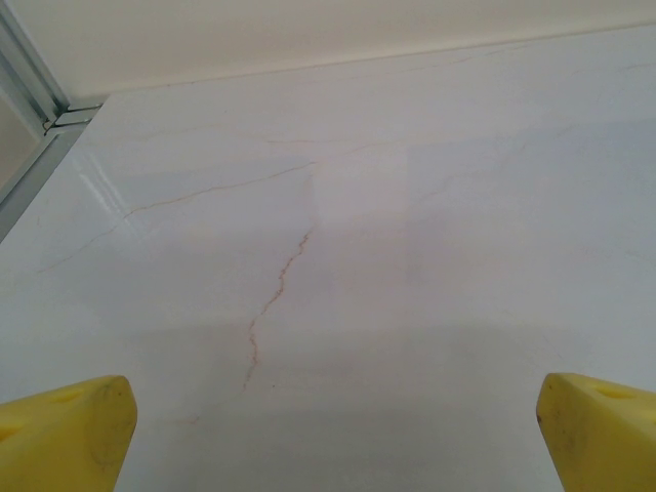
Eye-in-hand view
Prompt: So how far away from us is pixel (198, 233) in this picture? No need to be exact.
Response: 0.25 m.

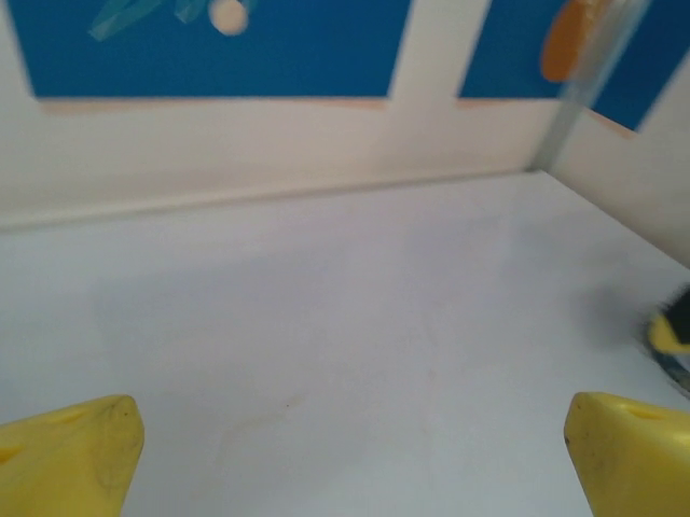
Prompt: So how far away from us is pixel (550, 354) in this picture? No need to be exact.
Response: 0.45 m.

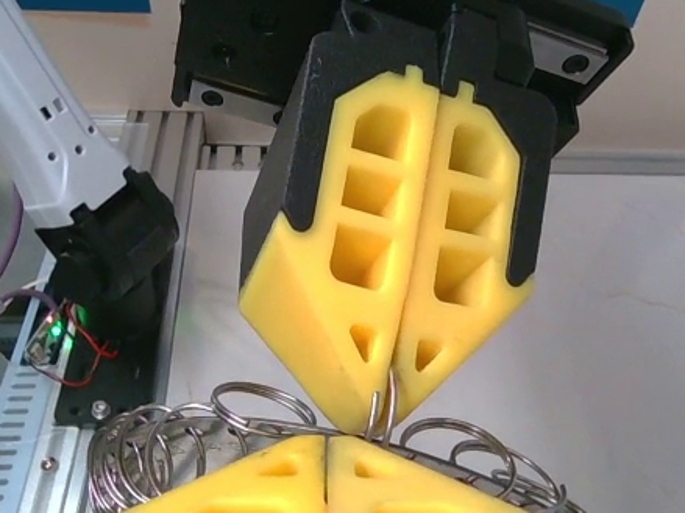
Prompt: So how far away from us is pixel (130, 21) in this picture? No need to be exact.
Response: 0.64 m.

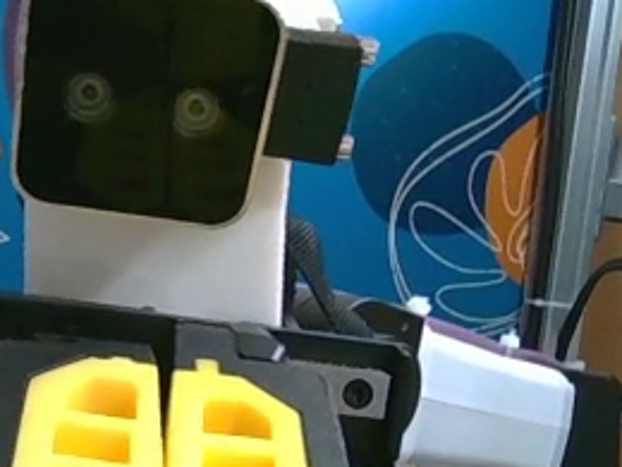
Prompt: So how far away from us is pixel (305, 355) in this picture? No need to be exact.
Response: 0.19 m.

